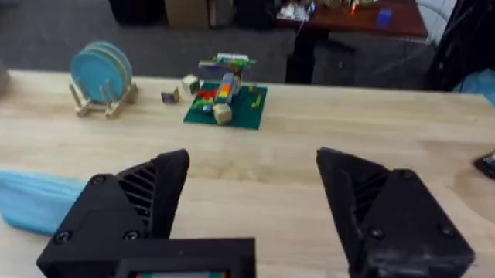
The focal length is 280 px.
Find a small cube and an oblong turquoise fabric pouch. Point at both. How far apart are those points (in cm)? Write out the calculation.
Small cube: pixel (222, 112), depth ≈ 56.7 cm
Oblong turquoise fabric pouch: pixel (39, 195), depth ≈ 38.3 cm
Difference across the image ≈ 26.3 cm
Depth difference = 56.7 - 38.3 = 18.4 cm
Total distance = sqrt(difference across the image^2 + depth difference^2) = sqrt(26.3^2 + 18.4^2) = 32.1 cm
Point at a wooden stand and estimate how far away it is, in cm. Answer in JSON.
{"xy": [110, 107], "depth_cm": 60.7}
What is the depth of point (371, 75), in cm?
240.2
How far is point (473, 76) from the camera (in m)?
1.758
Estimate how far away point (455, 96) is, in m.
0.670
